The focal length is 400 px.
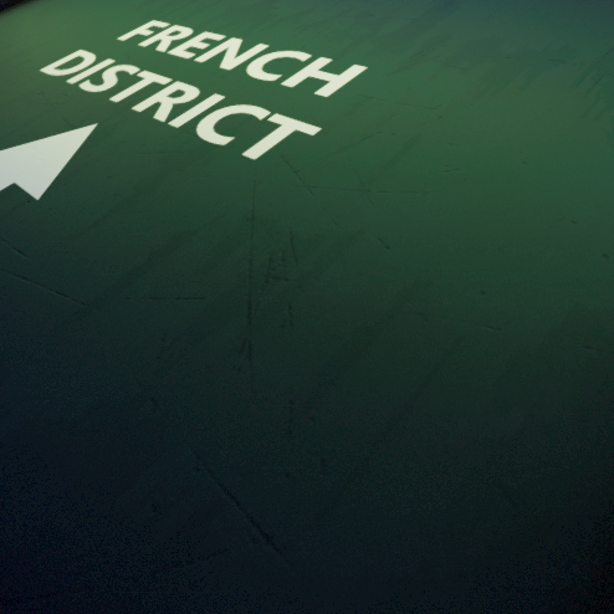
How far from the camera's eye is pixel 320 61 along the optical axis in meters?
3.07

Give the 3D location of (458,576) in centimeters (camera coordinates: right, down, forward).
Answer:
(40, 72, 103)

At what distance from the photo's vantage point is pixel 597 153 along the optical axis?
209 cm

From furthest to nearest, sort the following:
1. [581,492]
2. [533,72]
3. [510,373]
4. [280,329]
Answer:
[533,72] > [280,329] > [510,373] > [581,492]

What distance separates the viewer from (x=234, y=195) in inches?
85.3

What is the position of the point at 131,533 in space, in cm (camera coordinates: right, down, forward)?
(-55, 70, 114)

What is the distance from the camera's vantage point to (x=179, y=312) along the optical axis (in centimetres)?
168

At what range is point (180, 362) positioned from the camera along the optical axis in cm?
152

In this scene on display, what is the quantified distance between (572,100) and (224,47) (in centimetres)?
257

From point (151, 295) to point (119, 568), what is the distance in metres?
1.09

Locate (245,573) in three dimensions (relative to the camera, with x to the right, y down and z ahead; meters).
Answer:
(-0.18, 0.76, 1.06)

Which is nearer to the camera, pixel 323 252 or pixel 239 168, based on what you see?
pixel 323 252

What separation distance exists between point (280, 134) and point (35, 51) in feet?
10.6

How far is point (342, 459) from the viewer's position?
1244 millimetres

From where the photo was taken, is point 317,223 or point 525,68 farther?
point 525,68

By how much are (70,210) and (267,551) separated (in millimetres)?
2101

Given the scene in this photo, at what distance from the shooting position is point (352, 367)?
4.77 ft

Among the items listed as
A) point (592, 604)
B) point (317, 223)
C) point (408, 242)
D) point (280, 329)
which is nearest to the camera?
point (592, 604)

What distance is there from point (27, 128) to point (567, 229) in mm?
3500

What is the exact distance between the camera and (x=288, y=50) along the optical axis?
3.25m

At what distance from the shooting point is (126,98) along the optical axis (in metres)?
3.05

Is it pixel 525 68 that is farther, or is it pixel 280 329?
pixel 525 68

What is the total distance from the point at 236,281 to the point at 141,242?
2.01 ft
